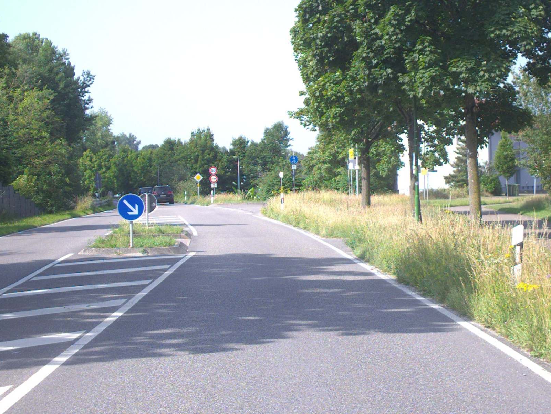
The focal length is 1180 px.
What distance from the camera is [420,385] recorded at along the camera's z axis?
9.24m

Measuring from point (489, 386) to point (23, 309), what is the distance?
754cm

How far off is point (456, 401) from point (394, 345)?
2975 millimetres

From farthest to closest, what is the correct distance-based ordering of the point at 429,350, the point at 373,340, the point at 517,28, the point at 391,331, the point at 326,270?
the point at 517,28 → the point at 326,270 → the point at 391,331 → the point at 373,340 → the point at 429,350

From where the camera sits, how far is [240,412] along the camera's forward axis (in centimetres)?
809

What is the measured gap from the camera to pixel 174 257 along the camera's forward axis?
25.2 m

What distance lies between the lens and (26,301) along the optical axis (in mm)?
16047

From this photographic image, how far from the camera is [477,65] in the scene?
24.7 meters

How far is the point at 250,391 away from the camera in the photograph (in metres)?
9.03

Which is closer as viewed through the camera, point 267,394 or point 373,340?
point 267,394

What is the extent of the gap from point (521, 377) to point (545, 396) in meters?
0.92

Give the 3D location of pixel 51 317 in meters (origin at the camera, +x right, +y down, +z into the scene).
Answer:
(-2.67, 1.31, 14.09)

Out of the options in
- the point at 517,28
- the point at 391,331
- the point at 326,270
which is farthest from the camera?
the point at 517,28

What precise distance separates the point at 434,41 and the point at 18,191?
3231cm

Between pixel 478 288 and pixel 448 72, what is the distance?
11.0 m

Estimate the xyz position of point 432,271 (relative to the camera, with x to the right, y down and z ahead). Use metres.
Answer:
(2.24, 0.91, 16.85)

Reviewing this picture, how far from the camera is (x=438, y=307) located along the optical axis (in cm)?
1538

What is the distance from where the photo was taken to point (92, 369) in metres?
10.0

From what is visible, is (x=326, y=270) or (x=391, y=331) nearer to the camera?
(x=391, y=331)

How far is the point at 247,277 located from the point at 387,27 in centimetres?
874

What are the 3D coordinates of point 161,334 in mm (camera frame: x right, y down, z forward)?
(-1208, 1335, 12489)

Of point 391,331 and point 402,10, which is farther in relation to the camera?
point 402,10

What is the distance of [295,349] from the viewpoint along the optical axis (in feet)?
37.0
